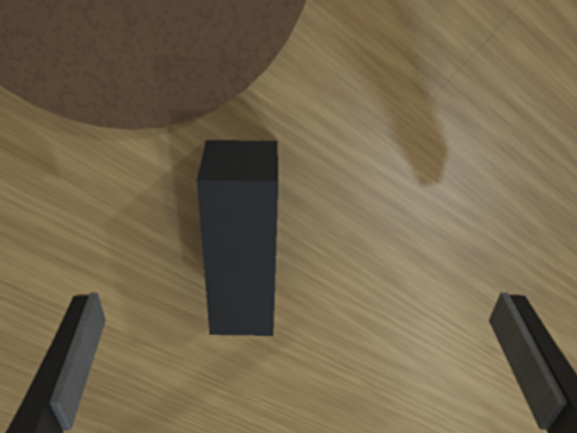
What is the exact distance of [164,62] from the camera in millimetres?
122

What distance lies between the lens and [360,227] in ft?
0.523

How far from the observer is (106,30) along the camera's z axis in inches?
4.59

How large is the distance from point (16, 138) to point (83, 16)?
0.045m

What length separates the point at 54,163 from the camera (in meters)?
0.142

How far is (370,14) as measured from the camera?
0.121m

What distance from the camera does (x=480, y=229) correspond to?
161 mm

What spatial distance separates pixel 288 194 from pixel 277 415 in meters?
0.119

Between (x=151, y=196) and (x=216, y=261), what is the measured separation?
0.032m

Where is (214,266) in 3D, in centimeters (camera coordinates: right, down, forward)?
(-2.1, 1.4, 13.8)

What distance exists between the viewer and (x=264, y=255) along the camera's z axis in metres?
0.136

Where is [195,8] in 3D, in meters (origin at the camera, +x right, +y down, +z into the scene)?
(-0.022, -0.049, 0.115)

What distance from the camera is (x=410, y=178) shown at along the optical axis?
0.489ft

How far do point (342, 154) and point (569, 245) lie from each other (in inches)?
3.32
